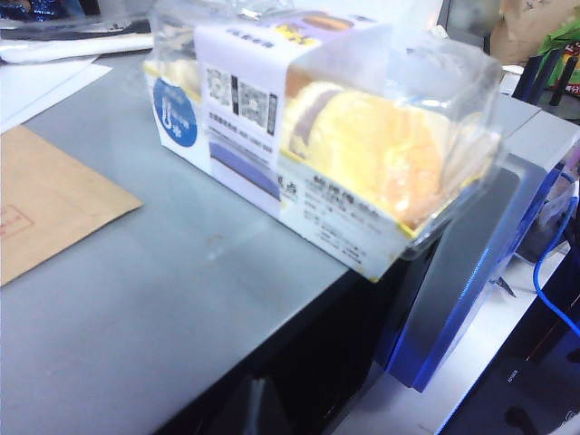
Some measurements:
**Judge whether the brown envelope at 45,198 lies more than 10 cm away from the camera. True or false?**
true

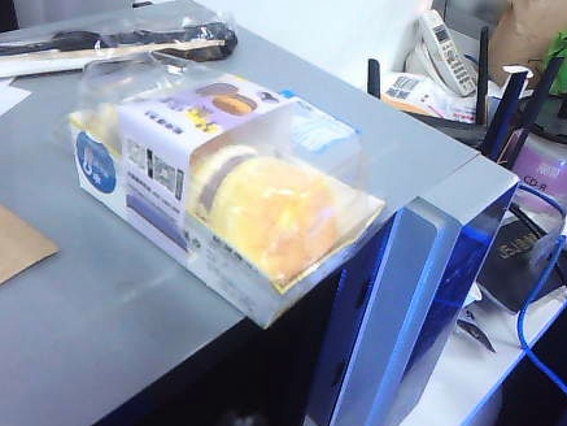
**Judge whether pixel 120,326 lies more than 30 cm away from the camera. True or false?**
false

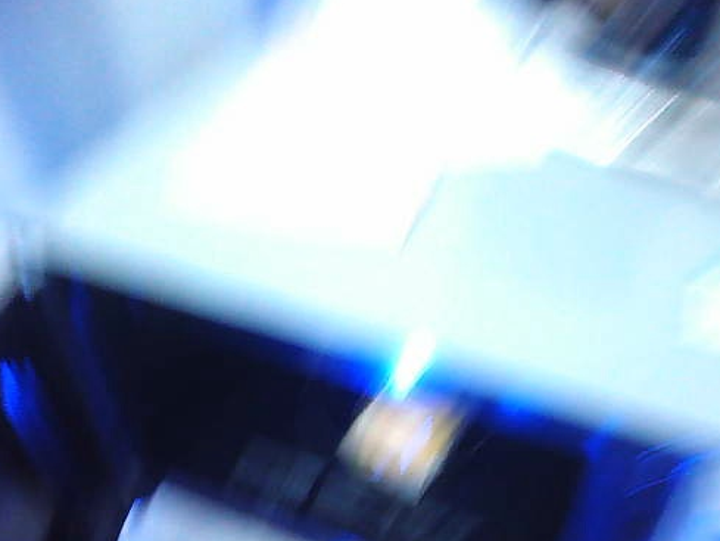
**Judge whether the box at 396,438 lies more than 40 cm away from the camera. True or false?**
true

